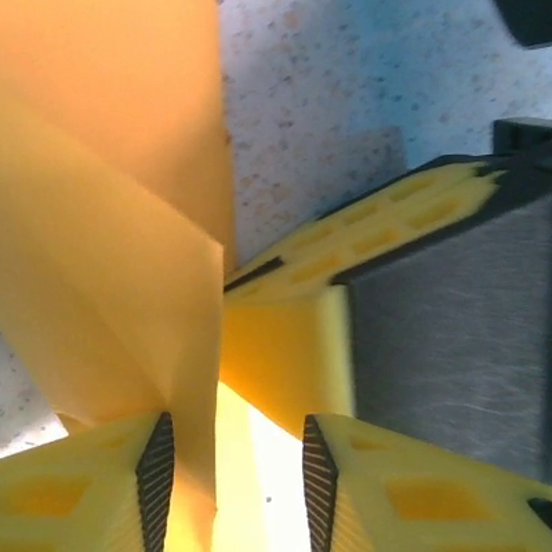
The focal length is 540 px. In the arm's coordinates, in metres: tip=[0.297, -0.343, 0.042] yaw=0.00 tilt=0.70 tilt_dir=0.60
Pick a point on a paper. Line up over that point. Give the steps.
Paper: at (65, 119)
Going straight down, the gripper lands at: (189, 406)
Error right in the picture ≈ -0.020 m
Error up in the picture ≈ 0.056 m
Picture right, in the arm's axes = (cos(yaw), sin(yaw)) = (cos(0.00), sin(0.00)) = (1.000, 0.000)
Picture up, in the arm's axes = (-sin(yaw), cos(yaw)) = (0.000, 1.000)
Move = error right × picture right + error up × picture up = -0.020 × (1.000, 0.000) + 0.056 × (0.000, 1.000) = (-0.020, 0.056) m
Goal = tip + move = (0.297, -0.343) + (-0.020, 0.056) = (0.277, -0.287) m
Length of the move = √((-0.020)² + 0.056²) = 0.059 m
Lined up before moving (within 0.02 m)? 0.059 ≥ 0.02, so no
